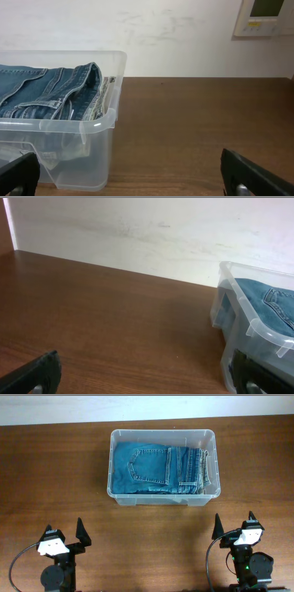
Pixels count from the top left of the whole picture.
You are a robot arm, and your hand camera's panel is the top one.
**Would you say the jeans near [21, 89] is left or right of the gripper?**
Left.

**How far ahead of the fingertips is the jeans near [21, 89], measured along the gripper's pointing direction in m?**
0.203 m.

